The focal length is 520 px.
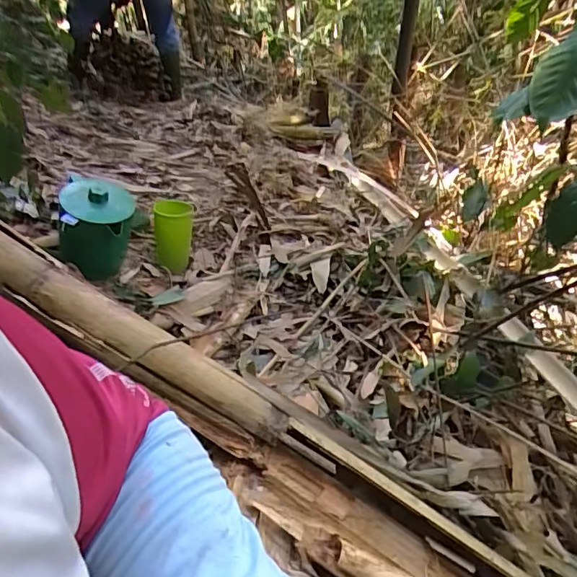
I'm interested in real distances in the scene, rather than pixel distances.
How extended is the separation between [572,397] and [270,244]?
0.674m

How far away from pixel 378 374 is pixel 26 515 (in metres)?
0.697

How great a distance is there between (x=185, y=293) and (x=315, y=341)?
25.7 centimetres

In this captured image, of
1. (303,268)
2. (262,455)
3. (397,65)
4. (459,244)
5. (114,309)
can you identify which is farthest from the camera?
(397,65)

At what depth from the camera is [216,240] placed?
122.0 cm

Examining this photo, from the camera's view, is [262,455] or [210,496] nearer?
[210,496]

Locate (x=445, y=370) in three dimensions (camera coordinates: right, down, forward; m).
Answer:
(0.228, 0.119, 0.759)

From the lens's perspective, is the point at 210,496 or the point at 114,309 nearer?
the point at 210,496

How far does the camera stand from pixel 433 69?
2639mm

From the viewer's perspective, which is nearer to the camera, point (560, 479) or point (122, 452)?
point (122, 452)

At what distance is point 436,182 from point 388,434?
185.6 centimetres

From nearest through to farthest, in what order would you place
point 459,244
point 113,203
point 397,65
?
point 113,203, point 459,244, point 397,65

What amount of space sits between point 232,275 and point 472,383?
52.1 cm

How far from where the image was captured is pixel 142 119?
8.896ft

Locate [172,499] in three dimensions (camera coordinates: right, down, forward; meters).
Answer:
(-0.068, 0.123, 0.304)

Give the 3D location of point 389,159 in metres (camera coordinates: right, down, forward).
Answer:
(0.505, -0.641, 2.600)

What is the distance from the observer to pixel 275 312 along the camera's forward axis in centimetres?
100.7

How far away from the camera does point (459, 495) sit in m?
0.676

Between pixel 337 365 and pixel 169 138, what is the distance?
182.9 centimetres

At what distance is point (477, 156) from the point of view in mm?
2569

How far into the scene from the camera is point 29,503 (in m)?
0.196

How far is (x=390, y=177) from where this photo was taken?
8.661 ft

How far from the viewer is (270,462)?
72.9cm
